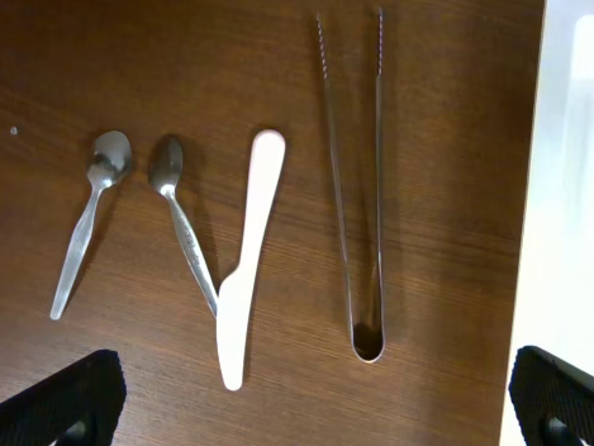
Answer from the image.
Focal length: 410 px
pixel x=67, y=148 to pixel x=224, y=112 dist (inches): 4.6
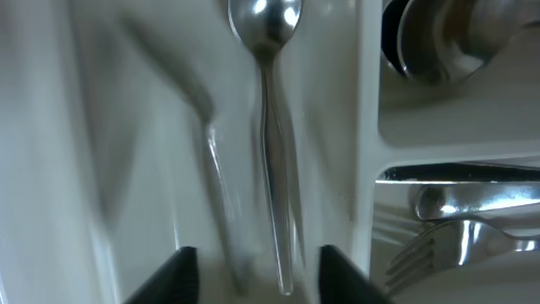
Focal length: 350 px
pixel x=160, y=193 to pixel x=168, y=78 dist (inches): 2.0
